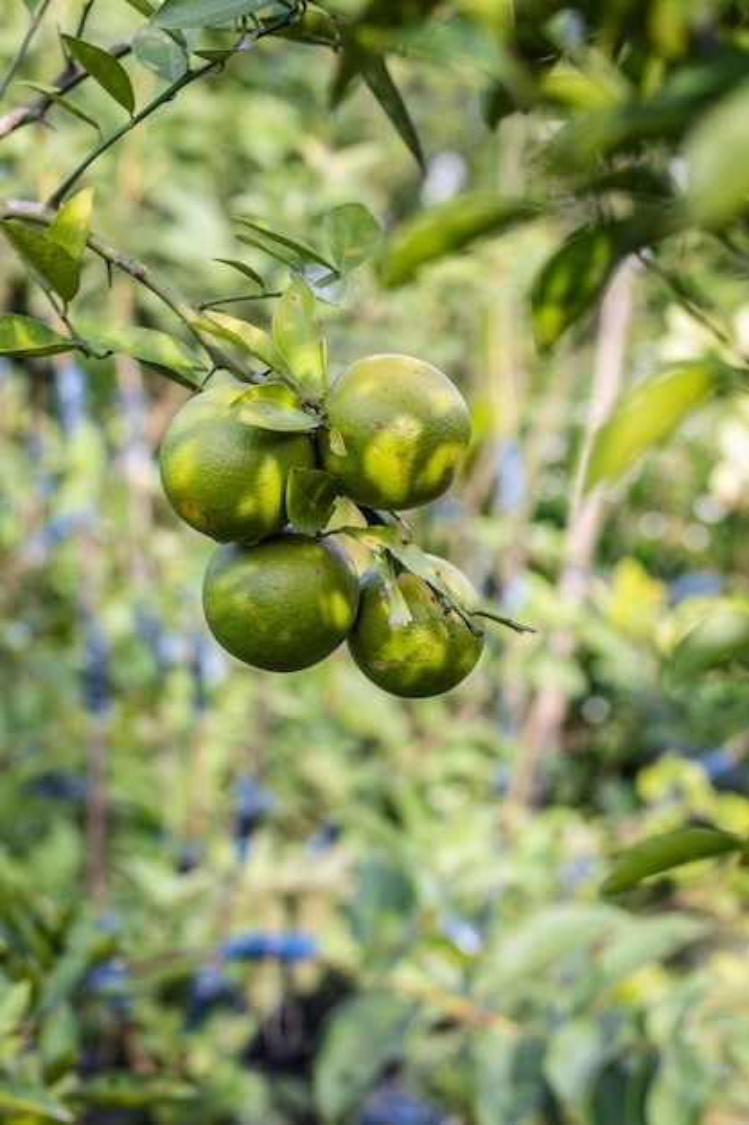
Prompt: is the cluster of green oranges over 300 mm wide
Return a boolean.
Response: False

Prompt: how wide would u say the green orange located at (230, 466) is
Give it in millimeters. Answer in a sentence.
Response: Side to side, the width of the green orange located at (230, 466) is about 64 mm.

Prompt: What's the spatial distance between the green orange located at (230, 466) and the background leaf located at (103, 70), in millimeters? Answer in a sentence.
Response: The real-world distance between the green orange located at (230, 466) and the background leaf located at (103, 70) is approximately 178 mm.

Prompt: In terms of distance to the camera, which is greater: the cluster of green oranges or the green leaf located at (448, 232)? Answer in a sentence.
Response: Of the cluster of green oranges and the green leaf located at (448, 232), the one farther from the camera is the cluster of green oranges.

